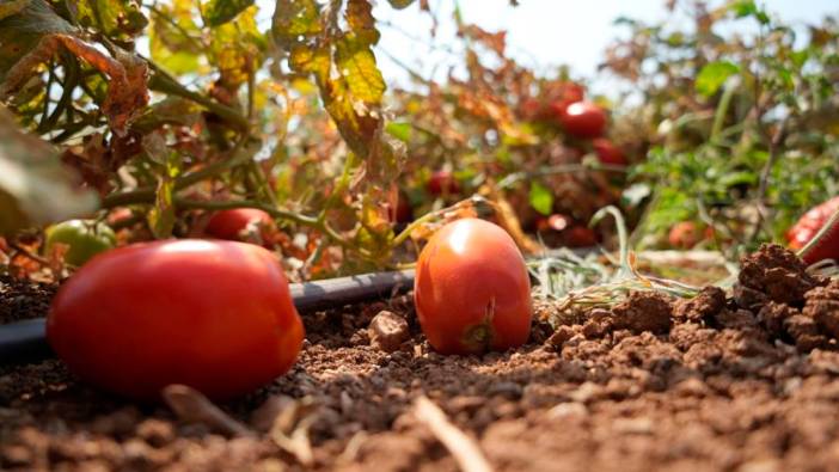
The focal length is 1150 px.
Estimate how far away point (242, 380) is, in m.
0.37
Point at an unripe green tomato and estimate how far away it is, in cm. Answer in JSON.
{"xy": [80, 239], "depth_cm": 57.5}
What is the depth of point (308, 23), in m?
0.49
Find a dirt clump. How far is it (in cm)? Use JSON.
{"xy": [775, 276], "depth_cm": 42.6}
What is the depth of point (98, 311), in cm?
36.5
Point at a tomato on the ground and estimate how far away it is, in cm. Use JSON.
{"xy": [178, 318], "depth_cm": 36.4}
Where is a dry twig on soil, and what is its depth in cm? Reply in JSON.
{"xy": [201, 410], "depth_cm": 34.6}
